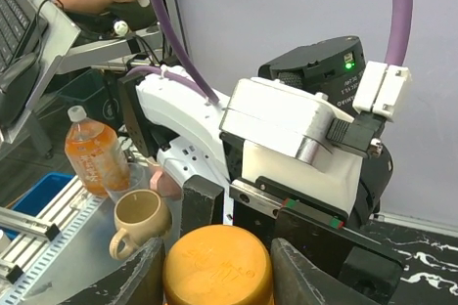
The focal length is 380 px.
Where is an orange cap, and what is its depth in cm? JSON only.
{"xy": [217, 283], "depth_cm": 12.7}
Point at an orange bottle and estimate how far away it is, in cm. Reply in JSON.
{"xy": [94, 152], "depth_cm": 75.0}
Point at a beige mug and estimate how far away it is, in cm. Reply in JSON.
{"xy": [142, 212], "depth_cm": 70.4}
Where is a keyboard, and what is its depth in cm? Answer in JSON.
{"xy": [9, 33], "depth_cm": 56.9}
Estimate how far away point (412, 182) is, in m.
0.69
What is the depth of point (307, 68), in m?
0.22
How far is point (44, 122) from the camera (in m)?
2.67
